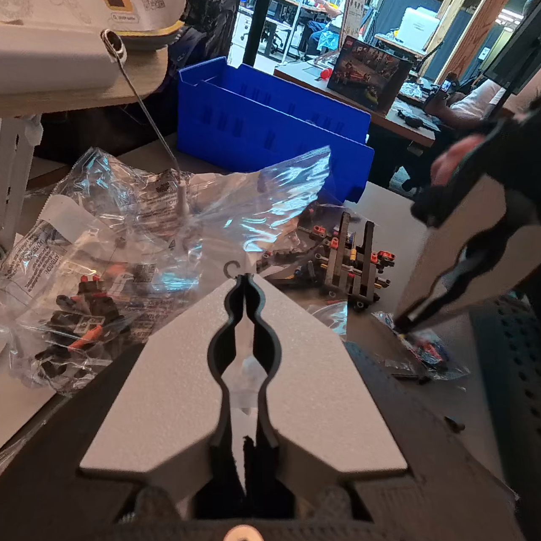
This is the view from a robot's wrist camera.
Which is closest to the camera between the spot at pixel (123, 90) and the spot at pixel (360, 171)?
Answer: the spot at pixel (123, 90)
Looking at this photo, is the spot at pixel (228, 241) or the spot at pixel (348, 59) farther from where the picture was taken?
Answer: the spot at pixel (348, 59)
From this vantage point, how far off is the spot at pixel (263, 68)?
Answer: about 440.9 centimetres
